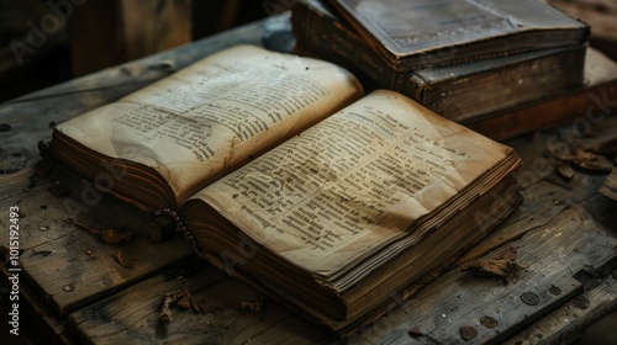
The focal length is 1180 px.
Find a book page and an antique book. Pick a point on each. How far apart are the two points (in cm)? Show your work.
Book page: pixel (352, 181), depth ~ 69.0 cm
Antique book: pixel (299, 179), depth ~ 68.8 cm
Gap across the image ~ 3.1 cm
Depth gap = 69.0 - 68.8 = 0.2 cm
Distance = sqrt(gap across the image**2 + depth gap**2) = sqrt(3.1**2 + 0.2**2) = 3.1 cm
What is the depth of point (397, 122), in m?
0.74
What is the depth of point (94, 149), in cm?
71.8
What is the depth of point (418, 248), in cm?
66.9
